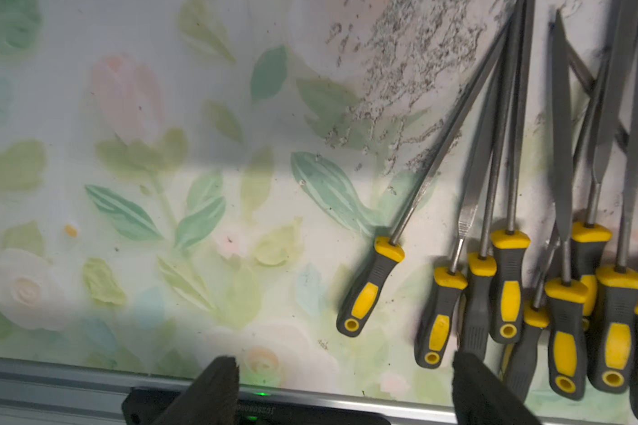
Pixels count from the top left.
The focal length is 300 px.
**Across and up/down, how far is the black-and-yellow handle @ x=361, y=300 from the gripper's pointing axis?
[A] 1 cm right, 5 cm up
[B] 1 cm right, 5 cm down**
[B]

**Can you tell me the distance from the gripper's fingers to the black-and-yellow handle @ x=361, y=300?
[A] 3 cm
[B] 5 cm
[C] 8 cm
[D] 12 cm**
[C]

